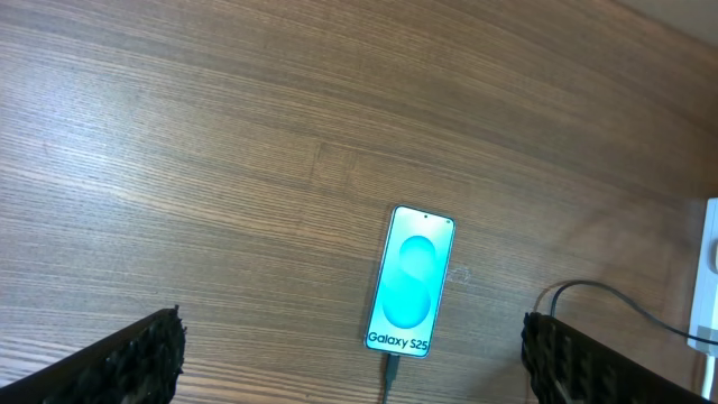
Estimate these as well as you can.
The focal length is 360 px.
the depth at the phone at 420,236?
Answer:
14.8 inches
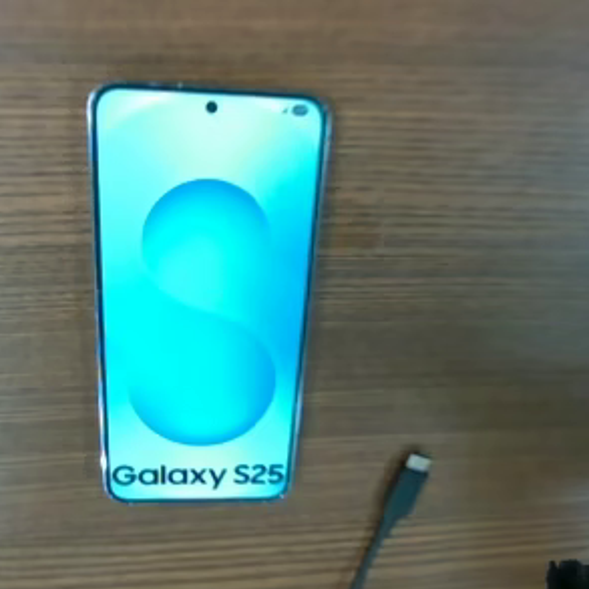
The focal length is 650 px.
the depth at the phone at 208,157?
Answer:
7.7 inches
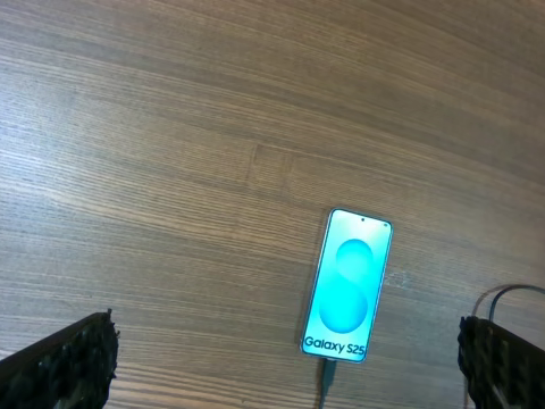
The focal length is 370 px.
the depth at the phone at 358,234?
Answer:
14.8 inches
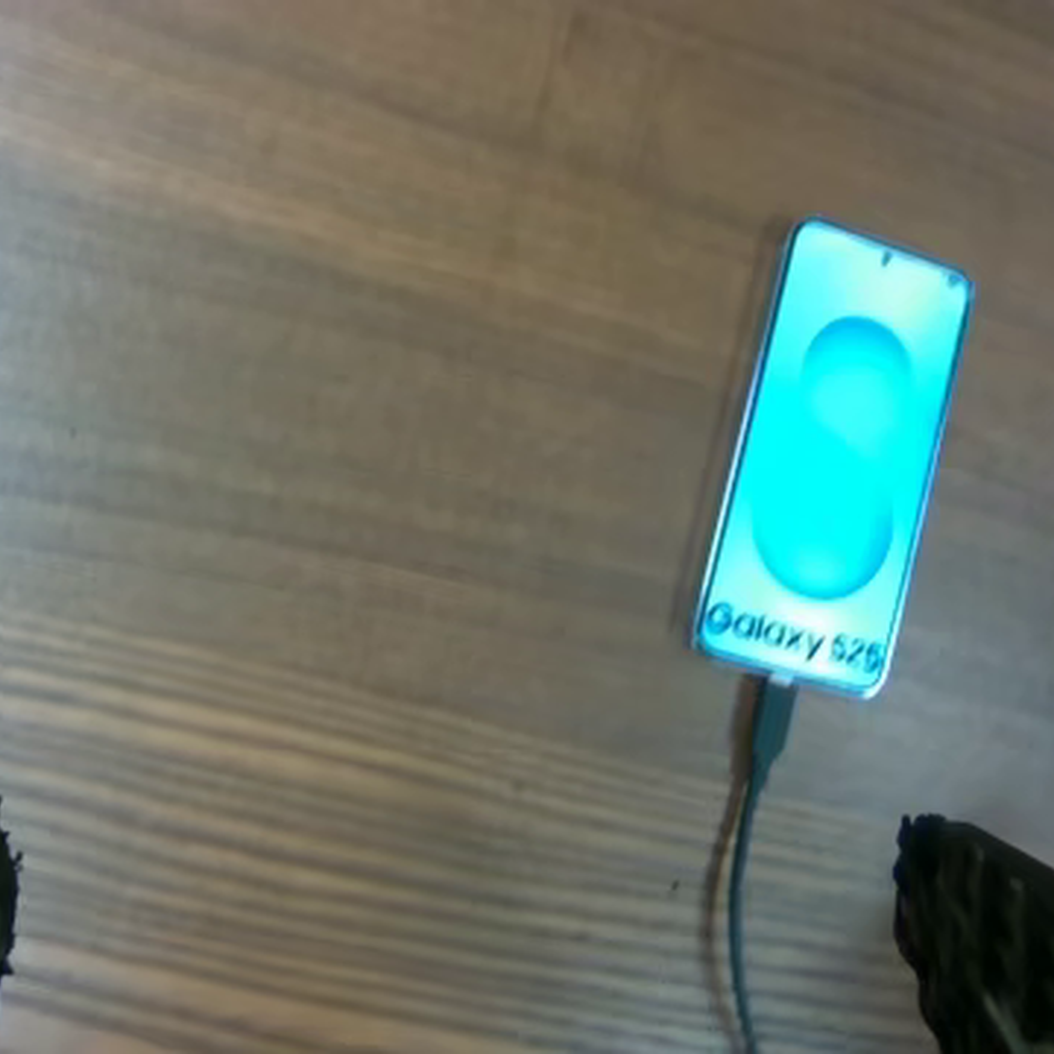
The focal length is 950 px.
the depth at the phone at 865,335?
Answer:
12.3 inches
